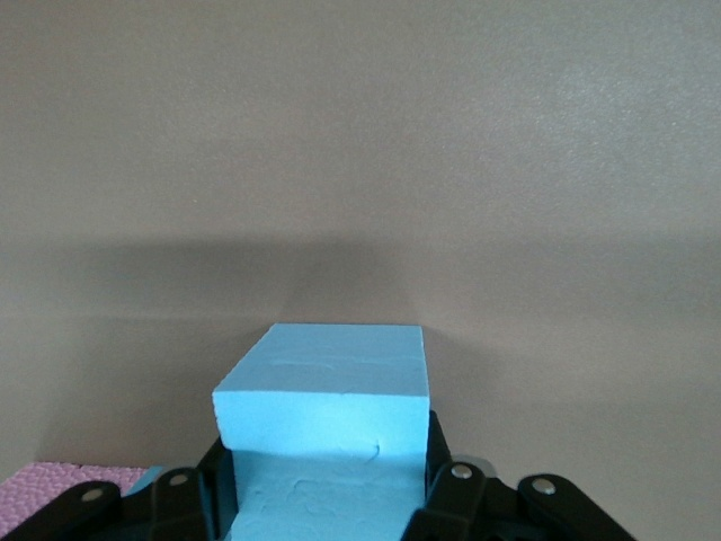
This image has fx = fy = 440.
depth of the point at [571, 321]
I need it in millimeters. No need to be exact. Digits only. 169
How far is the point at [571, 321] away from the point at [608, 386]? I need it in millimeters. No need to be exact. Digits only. 31
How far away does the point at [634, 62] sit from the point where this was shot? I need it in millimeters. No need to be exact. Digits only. 151
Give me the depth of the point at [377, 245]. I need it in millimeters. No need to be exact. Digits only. 171
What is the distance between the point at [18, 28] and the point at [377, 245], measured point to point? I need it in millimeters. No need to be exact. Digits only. 164
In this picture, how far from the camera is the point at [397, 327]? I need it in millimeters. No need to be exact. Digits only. 174
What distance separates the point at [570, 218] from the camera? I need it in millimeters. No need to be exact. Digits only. 162
